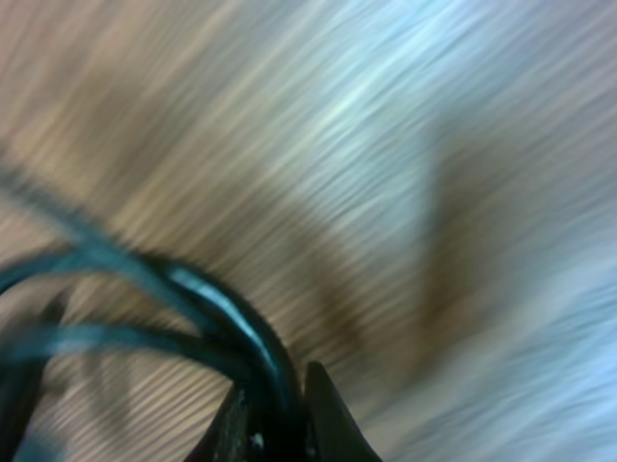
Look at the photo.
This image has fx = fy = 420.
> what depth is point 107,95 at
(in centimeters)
12.0 centimeters
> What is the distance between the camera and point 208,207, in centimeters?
11.7 centimeters
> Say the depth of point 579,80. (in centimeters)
8.6 centimeters
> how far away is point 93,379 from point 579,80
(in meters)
0.165 meters
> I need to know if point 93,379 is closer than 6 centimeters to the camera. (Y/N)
N
